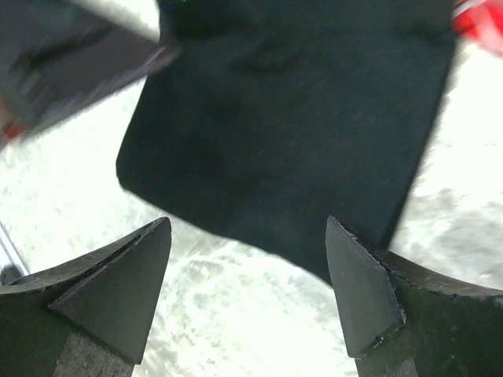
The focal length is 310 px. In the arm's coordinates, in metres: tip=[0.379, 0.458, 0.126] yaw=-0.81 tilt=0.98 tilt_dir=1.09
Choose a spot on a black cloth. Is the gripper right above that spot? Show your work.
Black cloth: pixel (291, 115)
Going straight down, the gripper lands at: (308, 214)
Offset right in the picture ~ -0.012 m
Offset up in the picture ~ 0.077 m
Picture right, in the arm's axes = (cos(yaw), sin(yaw)) = (cos(-0.81), sin(-0.81)) = (0.689, -0.724)
Picture up, in the arm's axes = (-sin(yaw), cos(yaw)) = (0.724, 0.689)
Move = offset right * picture right + offset up * picture up = -0.012 * (0.689, -0.724) + 0.077 * (0.724, 0.689) = (0.047, 0.062) m
Goal = tip + move = (0.379, 0.458) + (0.047, 0.062) = (0.426, 0.520) m
Distance to move = sqrt(0.047**2 + 0.062**2) = 0.078 m
Lined up (within 0.02 m)? 0.078 >= 0.02, so no
